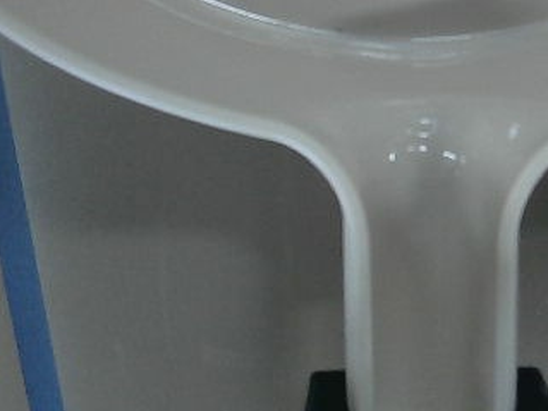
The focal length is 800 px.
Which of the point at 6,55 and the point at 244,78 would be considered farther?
the point at 6,55

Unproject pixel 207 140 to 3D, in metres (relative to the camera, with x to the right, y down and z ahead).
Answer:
(-0.018, -0.017, 0.219)

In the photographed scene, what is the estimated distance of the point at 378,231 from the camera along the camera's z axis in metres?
0.147

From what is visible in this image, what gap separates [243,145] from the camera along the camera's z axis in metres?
0.218

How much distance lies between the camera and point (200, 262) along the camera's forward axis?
8.97 inches

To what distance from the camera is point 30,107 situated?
8.64 inches

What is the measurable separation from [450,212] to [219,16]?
0.272 feet

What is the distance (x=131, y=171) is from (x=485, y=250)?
112 mm

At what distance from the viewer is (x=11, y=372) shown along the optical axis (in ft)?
0.787

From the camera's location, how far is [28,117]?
0.722 feet

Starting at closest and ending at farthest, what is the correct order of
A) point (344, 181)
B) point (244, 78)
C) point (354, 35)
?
1. point (344, 181)
2. point (244, 78)
3. point (354, 35)

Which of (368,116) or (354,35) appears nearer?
(368,116)

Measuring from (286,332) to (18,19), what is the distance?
12.0cm

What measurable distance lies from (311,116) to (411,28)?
0.063 meters

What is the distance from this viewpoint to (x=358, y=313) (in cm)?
14.4

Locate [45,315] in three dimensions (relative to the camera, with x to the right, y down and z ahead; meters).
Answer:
(-0.064, 0.031, 0.235)

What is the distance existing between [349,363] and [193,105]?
0.054 meters

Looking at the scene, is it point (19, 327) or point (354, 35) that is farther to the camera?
point (19, 327)

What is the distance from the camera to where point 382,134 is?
0.153 metres

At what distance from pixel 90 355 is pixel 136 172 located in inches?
2.20

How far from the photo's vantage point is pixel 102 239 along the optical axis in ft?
0.747

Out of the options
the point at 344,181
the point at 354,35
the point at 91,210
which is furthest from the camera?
the point at 91,210

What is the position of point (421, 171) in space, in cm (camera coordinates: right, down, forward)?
(2.8, -0.7, 15.1)
